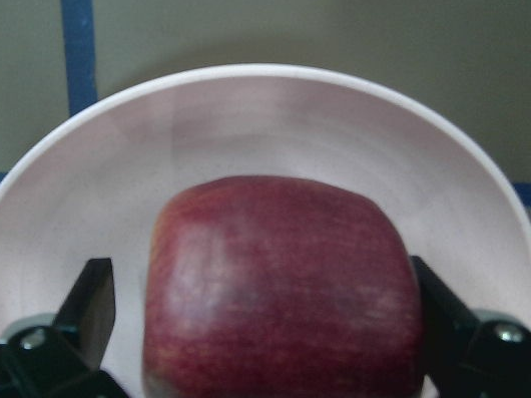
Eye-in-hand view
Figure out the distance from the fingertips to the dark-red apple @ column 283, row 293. approx. 6.2cm
